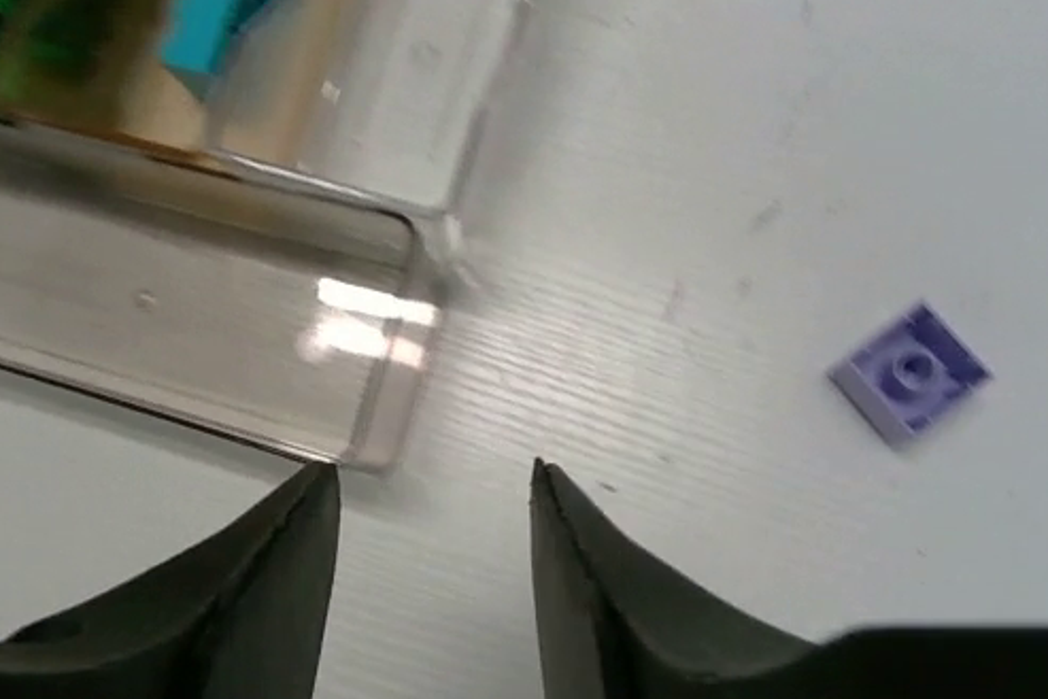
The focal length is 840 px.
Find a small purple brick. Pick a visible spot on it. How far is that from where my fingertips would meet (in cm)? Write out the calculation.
Where the fingertips would meet: pixel (433, 483), depth ≈ 14.9 cm
Small purple brick: pixel (915, 372), depth ≈ 25.6 cm
Ahead = object depth − fingertip depth = 25.6 − 14.9 = 10.7 cm
Right of the fingertips ≈ 14.4 cm
Down from the fingertips ≈ -2.2 cm
Straight-line distance = √(ahead² + right² + down²) = √(10.7² + 14.4² + (-2.2)²) = 18.1 cm
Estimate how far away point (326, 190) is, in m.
0.246
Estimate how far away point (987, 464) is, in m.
0.269
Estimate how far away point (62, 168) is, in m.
0.320
